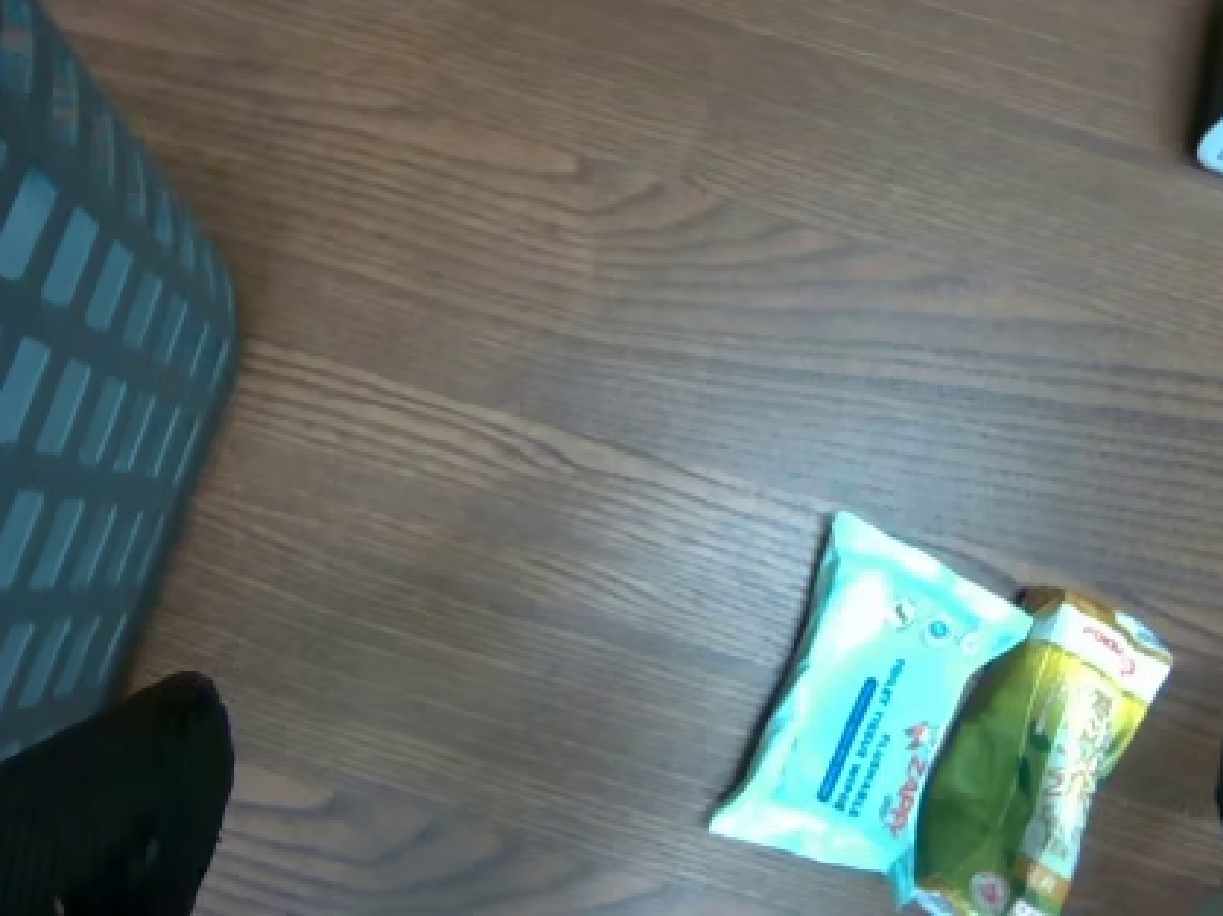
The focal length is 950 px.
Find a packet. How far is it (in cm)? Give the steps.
Position in the image: (903, 628)
Opposite edges: (816, 858), (936, 561)
Size in the image = √((936 - 816)² + (858 - 561)²) = 320 px
True size ≈ 12.3 cm
Distance from the camera = focal length × true size / size in the image = 950 × 12.3 / 320 = 36.5 cm
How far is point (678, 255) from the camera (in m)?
0.425
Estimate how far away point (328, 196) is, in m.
0.416
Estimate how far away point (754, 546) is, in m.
0.401
